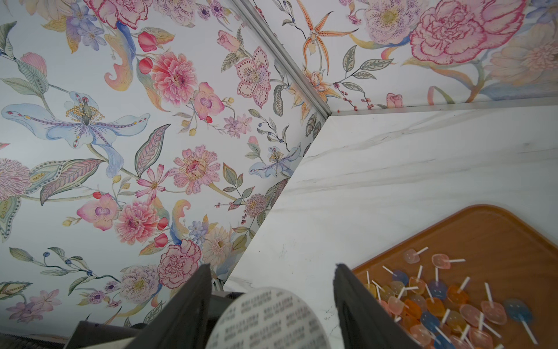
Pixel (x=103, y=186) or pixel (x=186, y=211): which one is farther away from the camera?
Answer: pixel (x=186, y=211)
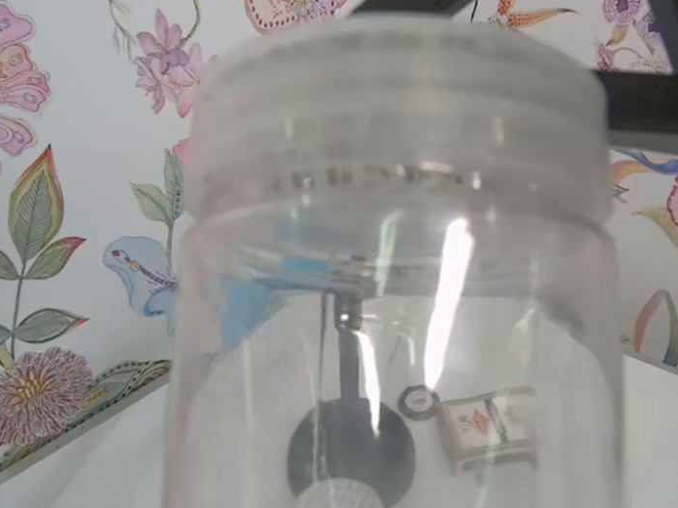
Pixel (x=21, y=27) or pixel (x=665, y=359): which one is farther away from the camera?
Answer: pixel (x=665, y=359)
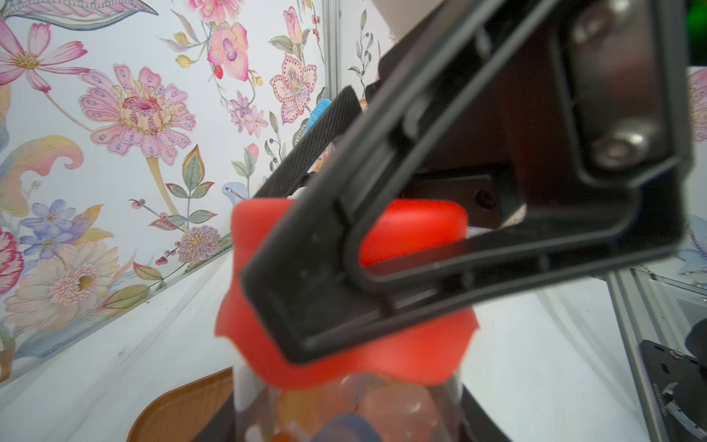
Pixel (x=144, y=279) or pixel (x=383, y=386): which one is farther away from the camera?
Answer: pixel (x=144, y=279)
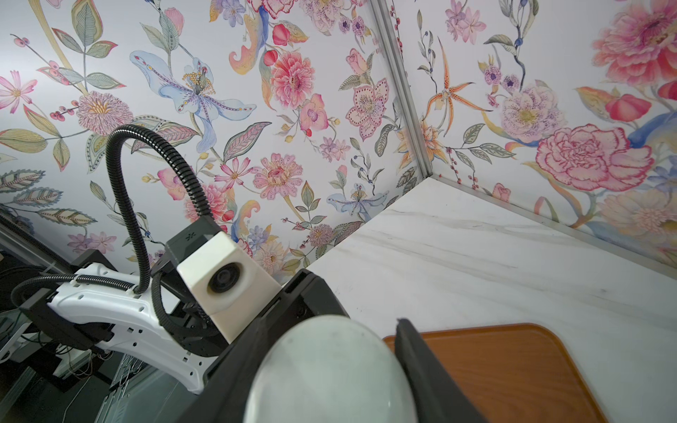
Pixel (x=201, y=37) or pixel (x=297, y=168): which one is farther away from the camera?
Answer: pixel (x=297, y=168)
